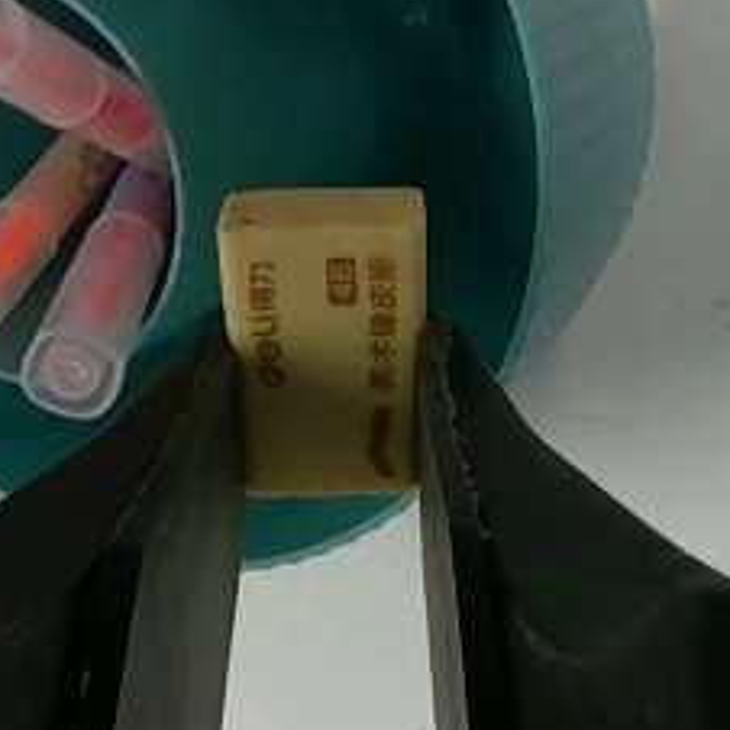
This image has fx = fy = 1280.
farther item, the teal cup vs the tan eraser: teal cup
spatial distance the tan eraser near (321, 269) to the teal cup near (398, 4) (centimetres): 12
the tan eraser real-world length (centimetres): 3
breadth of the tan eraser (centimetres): 2
